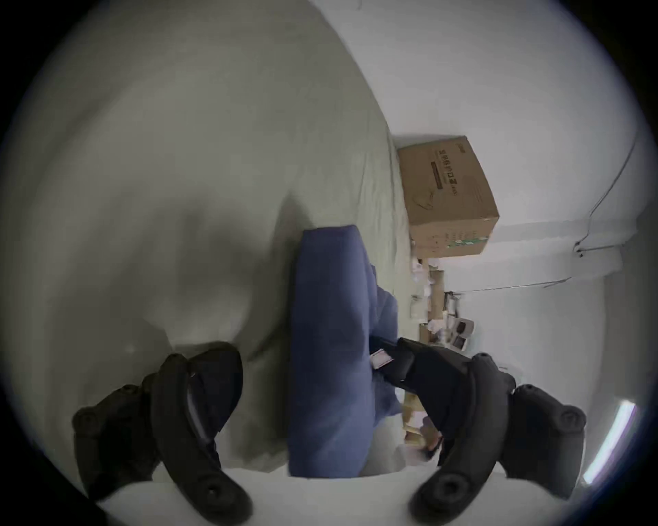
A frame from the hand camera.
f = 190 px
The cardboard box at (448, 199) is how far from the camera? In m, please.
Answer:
The cardboard box at (448, 199) sits about 0.849 m away.
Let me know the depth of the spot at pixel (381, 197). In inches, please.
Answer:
About 16.0 in.
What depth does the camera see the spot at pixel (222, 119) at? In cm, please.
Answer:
Maybe 8.4 cm.
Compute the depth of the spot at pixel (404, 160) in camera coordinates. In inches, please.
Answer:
Its depth is about 41.0 in.
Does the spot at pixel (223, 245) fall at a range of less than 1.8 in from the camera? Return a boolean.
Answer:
false
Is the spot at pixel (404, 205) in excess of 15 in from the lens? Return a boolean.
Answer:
true
